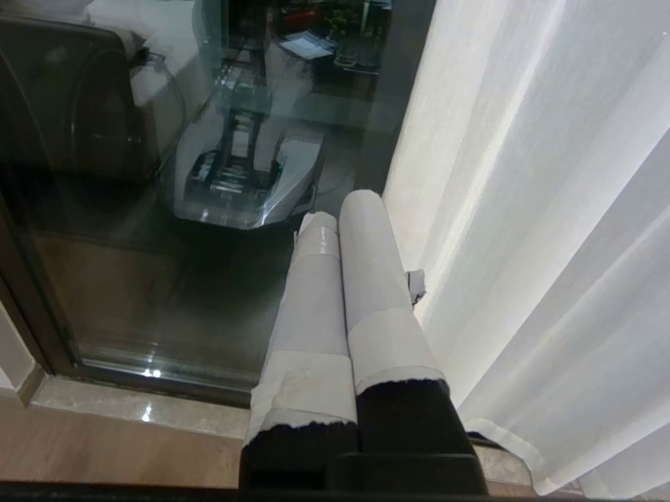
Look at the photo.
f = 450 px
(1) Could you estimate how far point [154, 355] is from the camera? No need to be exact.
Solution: The scene depth at point [154, 355] is 106 centimetres.
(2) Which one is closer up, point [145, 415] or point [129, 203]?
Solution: Depth-wise, of point [145, 415] and point [129, 203], the nearer is point [129, 203].
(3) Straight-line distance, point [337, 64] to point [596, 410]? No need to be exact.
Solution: A straight line from point [337, 64] to point [596, 410] would be 75 centimetres long.
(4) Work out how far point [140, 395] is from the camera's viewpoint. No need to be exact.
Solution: Point [140, 395] has a depth from the camera of 110 centimetres.
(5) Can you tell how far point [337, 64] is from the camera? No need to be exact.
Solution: In camera coordinates, point [337, 64] has a depth of 56 centimetres.
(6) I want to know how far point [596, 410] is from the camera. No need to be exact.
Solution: Judging by eye, point [596, 410] is 83 centimetres from the camera.
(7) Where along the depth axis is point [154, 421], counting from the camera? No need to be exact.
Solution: The camera sees point [154, 421] at a depth of 106 centimetres.
